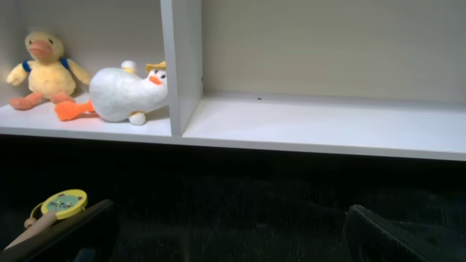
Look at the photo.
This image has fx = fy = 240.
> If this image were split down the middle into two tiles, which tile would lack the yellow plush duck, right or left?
right
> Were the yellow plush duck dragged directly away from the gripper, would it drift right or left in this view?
left
